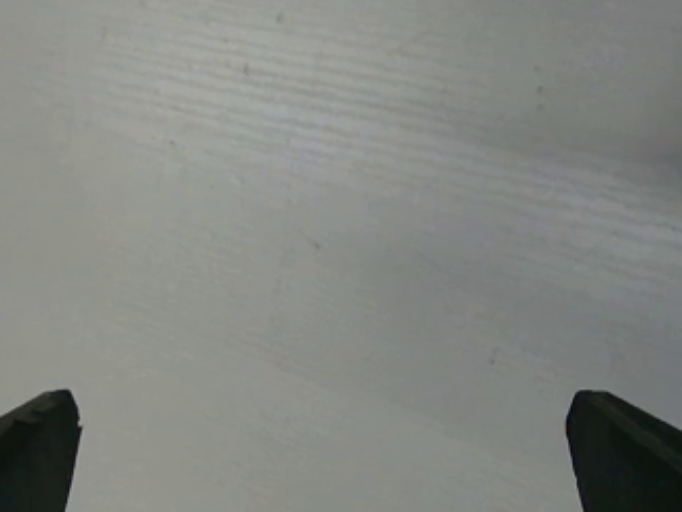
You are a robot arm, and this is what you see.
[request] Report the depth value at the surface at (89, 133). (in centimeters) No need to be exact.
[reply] Somewhere near 29 centimeters.
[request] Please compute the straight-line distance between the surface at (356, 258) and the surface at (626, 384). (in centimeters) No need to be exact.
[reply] 9 centimeters or so.
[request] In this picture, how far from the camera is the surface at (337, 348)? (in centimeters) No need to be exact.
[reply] 27 centimeters, roughly.
